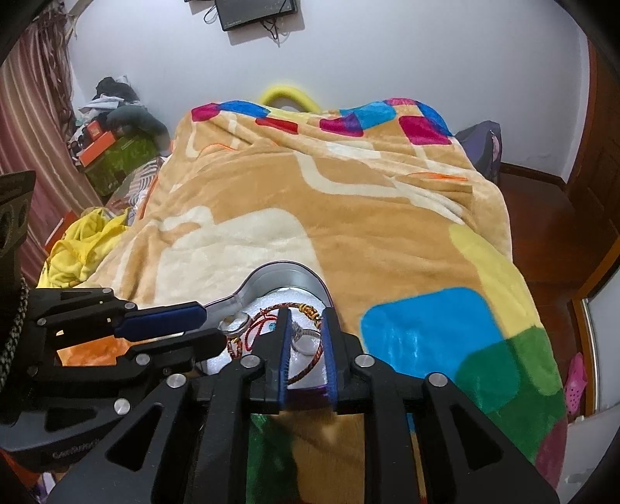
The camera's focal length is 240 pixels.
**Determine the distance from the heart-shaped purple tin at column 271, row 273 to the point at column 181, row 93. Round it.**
65 inches.

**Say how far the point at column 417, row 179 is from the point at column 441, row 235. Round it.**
6 inches.

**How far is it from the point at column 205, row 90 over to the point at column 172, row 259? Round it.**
57 inches.

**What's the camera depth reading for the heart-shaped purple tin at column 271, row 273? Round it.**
7 inches.

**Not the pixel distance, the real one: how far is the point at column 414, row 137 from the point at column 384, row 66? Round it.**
33 inches.

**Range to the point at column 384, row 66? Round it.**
35 inches.

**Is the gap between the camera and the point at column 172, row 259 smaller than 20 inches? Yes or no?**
Yes.

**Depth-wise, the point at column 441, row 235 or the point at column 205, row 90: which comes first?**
The point at column 441, row 235.

